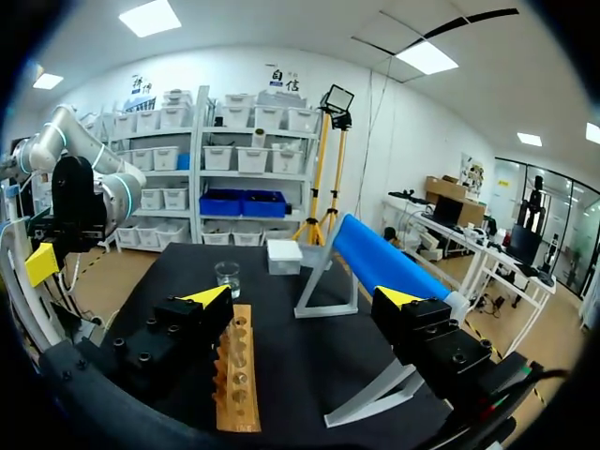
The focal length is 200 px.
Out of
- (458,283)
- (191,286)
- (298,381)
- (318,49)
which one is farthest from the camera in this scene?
(318,49)

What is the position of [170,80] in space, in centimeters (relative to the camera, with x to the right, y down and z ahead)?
(-171.3, -177.9, 160.9)

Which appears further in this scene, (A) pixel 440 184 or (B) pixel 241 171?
(A) pixel 440 184

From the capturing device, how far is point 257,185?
2.346 meters

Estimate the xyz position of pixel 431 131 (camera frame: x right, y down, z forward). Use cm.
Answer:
(220.1, -151.0, 265.1)

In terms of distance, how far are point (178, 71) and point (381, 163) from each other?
3.084m

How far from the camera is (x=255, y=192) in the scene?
229.2 cm

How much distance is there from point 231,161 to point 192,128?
1.737 feet

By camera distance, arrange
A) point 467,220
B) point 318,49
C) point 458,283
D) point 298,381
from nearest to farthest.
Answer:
point 298,381
point 458,283
point 318,49
point 467,220

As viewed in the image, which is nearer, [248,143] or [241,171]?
[241,171]

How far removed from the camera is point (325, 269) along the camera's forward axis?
65.8 centimetres

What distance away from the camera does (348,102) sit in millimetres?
1603

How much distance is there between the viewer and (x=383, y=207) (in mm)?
2746

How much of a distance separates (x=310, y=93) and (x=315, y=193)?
1349 mm

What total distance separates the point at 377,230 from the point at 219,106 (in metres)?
2.790

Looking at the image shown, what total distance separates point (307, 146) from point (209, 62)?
1.744 metres

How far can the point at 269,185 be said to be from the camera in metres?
2.377

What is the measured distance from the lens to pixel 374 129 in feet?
7.977

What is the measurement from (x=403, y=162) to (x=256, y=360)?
3.100 meters

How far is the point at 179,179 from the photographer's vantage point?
2019mm

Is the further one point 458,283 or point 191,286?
point 458,283

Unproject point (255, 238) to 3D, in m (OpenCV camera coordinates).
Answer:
(-0.513, 0.203, 2.040)

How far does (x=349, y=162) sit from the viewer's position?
2475 millimetres
